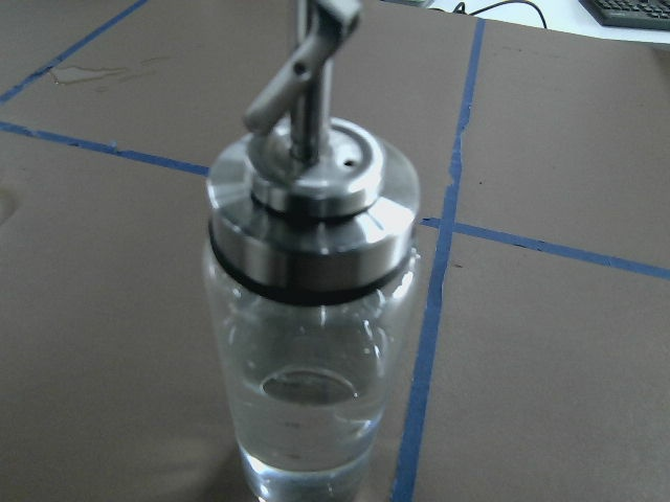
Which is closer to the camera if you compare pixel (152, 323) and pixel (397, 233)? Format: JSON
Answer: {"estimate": "pixel (397, 233)"}
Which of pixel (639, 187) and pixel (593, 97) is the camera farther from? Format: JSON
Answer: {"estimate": "pixel (593, 97)"}
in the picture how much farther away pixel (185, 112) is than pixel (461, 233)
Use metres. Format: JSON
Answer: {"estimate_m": 0.082}
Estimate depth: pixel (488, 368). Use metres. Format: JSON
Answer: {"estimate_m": 0.272}
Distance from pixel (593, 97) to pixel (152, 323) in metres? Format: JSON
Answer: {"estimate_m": 0.471}
